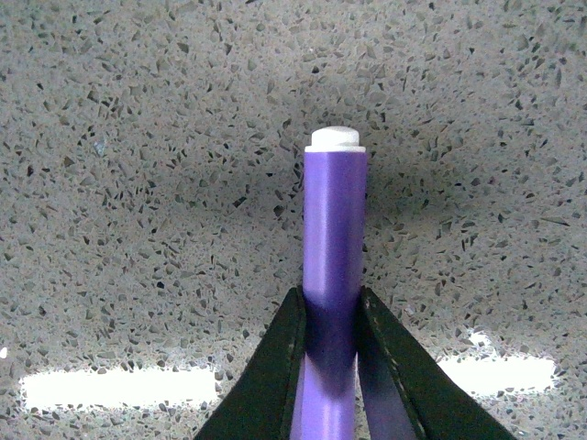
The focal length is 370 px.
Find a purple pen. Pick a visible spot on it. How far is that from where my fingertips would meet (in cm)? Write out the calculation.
Where the fingertips would meet: pixel (325, 302), depth ≈ 10.2 cm
Purple pen: pixel (335, 167), depth ≈ 8.4 cm
Forward = object depth - fingertip depth = 8.4 - 10.2 = -1.8 cm
Right of the fingertips ≈ 0.1 cm
Down from the fingertips ≈ -3.5 cm
Straight-line distance = √(forward² + right² + down²) = √((-1.8)² + 0.1² + (-3.5)²) = 3.9 cm
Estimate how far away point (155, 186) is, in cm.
10.1
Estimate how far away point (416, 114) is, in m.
0.096
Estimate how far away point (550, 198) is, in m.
0.099
